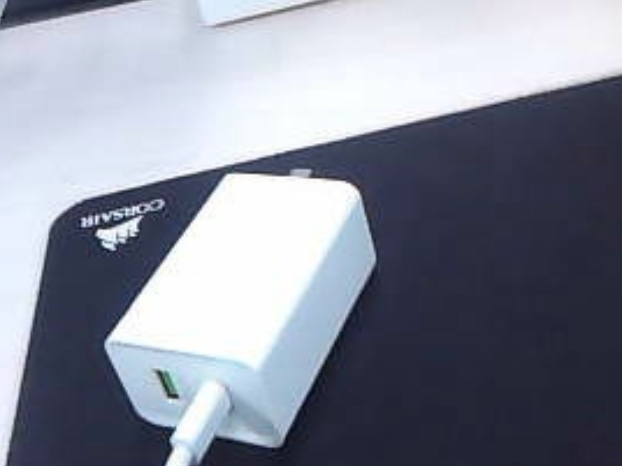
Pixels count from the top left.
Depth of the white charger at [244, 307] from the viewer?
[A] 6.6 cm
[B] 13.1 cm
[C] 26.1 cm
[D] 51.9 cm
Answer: C
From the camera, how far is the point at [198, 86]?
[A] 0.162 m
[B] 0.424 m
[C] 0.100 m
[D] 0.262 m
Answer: B
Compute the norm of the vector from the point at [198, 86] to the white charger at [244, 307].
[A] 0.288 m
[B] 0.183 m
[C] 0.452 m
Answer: B
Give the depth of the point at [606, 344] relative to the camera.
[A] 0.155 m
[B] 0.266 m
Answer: B
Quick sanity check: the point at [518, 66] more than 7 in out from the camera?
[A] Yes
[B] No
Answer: A
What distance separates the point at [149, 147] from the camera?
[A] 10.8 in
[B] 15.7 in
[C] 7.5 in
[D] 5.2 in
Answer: B
